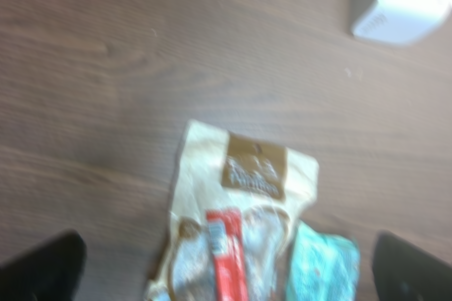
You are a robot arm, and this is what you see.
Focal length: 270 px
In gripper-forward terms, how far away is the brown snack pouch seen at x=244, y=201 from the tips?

14.9 cm.

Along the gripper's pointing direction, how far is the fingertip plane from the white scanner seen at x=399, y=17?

25.8 cm.

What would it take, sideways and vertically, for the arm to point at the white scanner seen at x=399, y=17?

19.0 cm to the right, 7.5 cm up.

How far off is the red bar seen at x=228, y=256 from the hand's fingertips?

17.8 cm.

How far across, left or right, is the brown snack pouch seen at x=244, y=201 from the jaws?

1.9 cm to the right.

